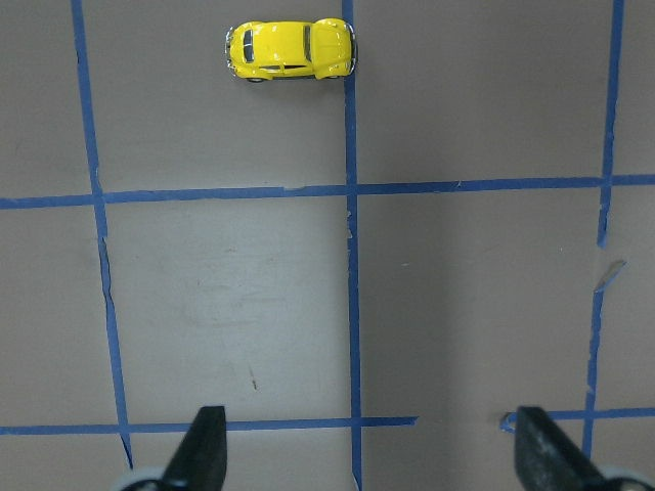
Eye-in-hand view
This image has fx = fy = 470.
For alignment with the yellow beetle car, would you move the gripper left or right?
left
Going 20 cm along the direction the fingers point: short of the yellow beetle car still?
Yes
